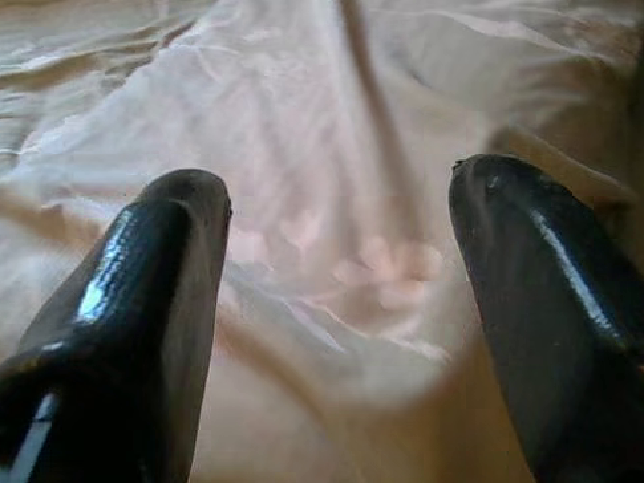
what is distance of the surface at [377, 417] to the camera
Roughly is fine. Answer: roughly 16 cm
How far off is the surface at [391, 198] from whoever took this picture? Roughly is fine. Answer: roughly 24 cm
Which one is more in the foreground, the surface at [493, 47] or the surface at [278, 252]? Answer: the surface at [278, 252]
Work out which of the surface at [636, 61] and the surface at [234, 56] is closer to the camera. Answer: the surface at [636, 61]
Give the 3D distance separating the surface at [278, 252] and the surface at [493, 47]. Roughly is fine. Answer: roughly 19 cm
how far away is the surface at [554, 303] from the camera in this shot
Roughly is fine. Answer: roughly 6 cm
